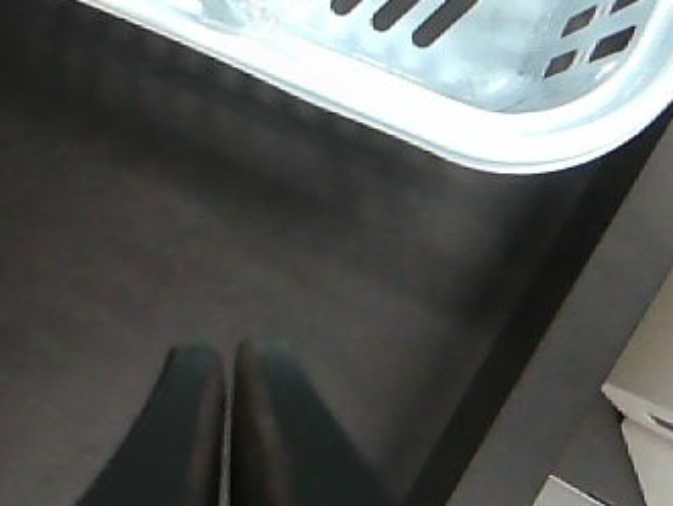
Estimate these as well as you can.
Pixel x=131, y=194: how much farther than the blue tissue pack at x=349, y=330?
I don't see the blue tissue pack anywhere in the frame.
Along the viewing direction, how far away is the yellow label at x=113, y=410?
I don't see a yellow label.
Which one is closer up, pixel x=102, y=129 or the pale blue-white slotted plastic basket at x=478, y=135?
That would be the pale blue-white slotted plastic basket at x=478, y=135.
